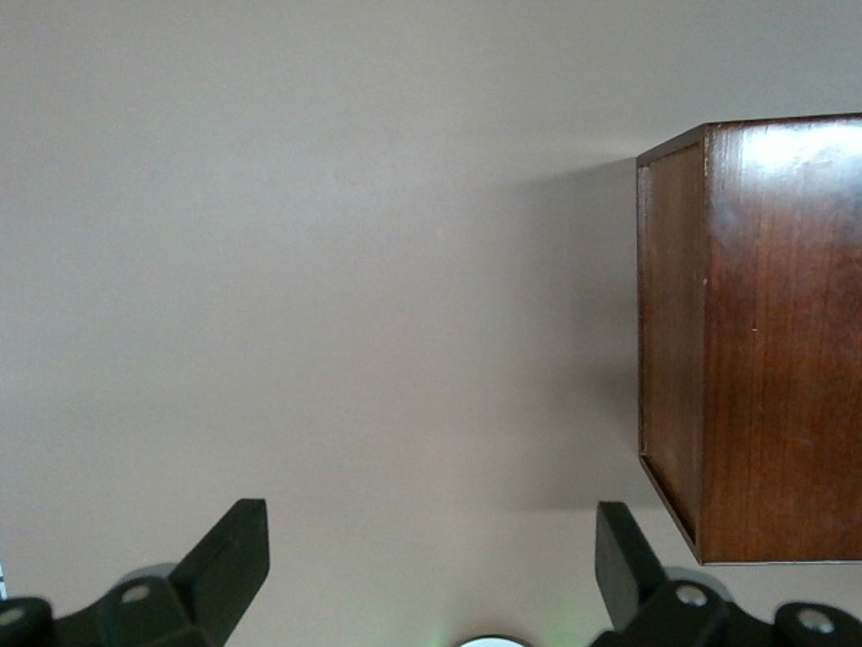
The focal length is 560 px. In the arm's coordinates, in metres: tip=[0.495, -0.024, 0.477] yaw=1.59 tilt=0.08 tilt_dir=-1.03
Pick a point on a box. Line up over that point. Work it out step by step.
Box: pixel (807, 342)
Going straight down, the gripper lands at: (488, 319)
Error right in the picture: about 0.246 m
Error up in the picture: about 0.007 m (as if seen from straight overhead; perspective puts the point's pixel below the landing spot)
Picture right, in the arm's axes = (cos(yaw), sin(yaw)) = (cos(1.59), sin(1.59)) = (-0.019, 1.000)
Picture up, in the arm's axes = (-sin(yaw), cos(yaw)) = (-1.000, -0.019)
Move = error right * picture right + error up * picture up = 0.246 * (-0.019, 1.000) + 0.007 * (-1.000, -0.019) = (-0.012, 0.246) m
New position = tip + move = (0.495, -0.024) + (-0.012, 0.246) = (0.483, 0.222) m
Distance to move = sqrt((-0.012)^2 + 0.246^2) = 0.246 m
Lined up already (within 0.02 m)? 0.246 >= 0.02, so no
